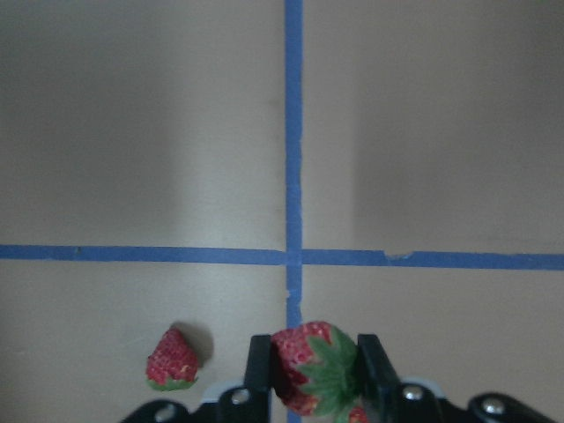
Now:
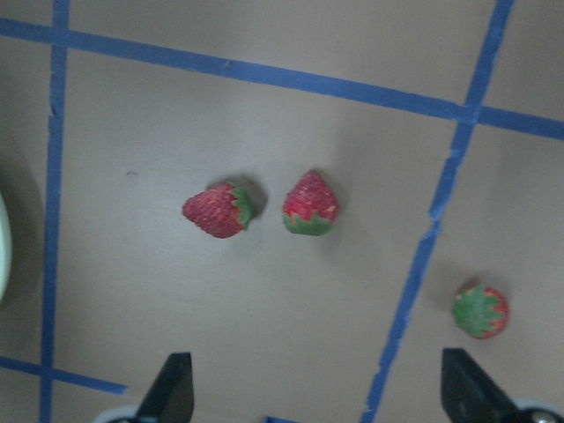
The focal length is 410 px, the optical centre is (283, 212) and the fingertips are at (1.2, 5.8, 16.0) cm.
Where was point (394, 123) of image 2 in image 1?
[232, 276]
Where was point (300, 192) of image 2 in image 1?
[155, 357]
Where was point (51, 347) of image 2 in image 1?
out of view
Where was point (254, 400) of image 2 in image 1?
out of view
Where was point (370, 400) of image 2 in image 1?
out of view
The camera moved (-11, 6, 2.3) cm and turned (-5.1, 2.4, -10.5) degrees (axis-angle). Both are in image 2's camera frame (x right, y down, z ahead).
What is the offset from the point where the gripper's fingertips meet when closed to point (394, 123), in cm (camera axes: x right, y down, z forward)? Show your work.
Same point in image 1: (232, 276)
Lens distortion: small
With the camera's turn undone = (232, 276) rotated by (5.1, -2.4, 10.5) degrees = (208, 228)
Parallax in x = 208 - 394 = -186 px
Pixels from centre = 208 - 283 = -75 px
Depth = (focal length * move right - pixels from centre * move ahead) / parallax = (410 * (-11) - (-75) * 2.3) / (-186) = (-4510 - (-172.5)) / (-186) = -4337.5 / (-186) = 23.3 cm
Right of the camera = (x - centre x) * depth / focal length = (394 - 283) * 23.3 / 410 = 6.3 cm
Down from the camera = (y - centre y) * depth / focal length = (123 - 212) * 23.3 / 410 = -5.1 cm
Offset = (right, down, depth) - fingertips = (6.3, -5.1, 23.3) - (1.2, 5.8, 16.0) = (5.1, -10.9, 7.3) cm
If I closed now, would that point be between the fingertips? no
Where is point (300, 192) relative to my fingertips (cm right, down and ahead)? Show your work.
Same point in image 1: (155, 357)
Lens distortion: small
With the camera's turn undone = (155, 357) rotated by (5.1, -2.4, 10.5) degrees = (118, 292)
Parallax in x = 118 - 300 = -182 px
Pixels from centre = 118 - 283 = -165 px
Depth = (focal length * move right - pixels from centre * move ahead) / parallax = (410 * (-11) - (-165) * 2.3) / (-182) = (-4510 - (-379.5)) / (-182) = -4130.5 / (-182) = 22.7 cm
Right of the camera = (x - centre x) * depth / focal length = (300 - 283) * 22.7 / 410 = 0.9 cm
Down from the camera = (y - centre y) * depth / focal length = (192 - 212) * 22.7 / 410 = -1.1 cm
Offset = (right, down, depth) - fingertips = (0.9, -1.1, 22.7) - (1.2, 5.8, 16.0) = (-0.3, -6.9, 6.7) cm
If I closed now, would that point be between the fingertips? no
